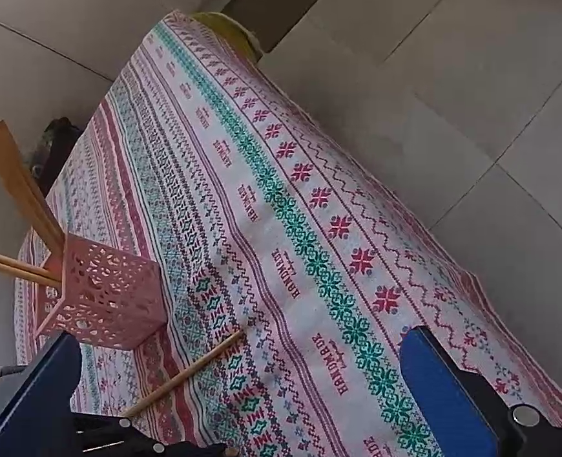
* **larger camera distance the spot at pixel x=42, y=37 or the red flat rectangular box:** Can't see any red flat rectangular box
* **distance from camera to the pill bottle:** Not found
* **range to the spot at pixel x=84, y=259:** 0.301 m
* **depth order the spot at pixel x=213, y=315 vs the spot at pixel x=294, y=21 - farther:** The spot at pixel x=294, y=21
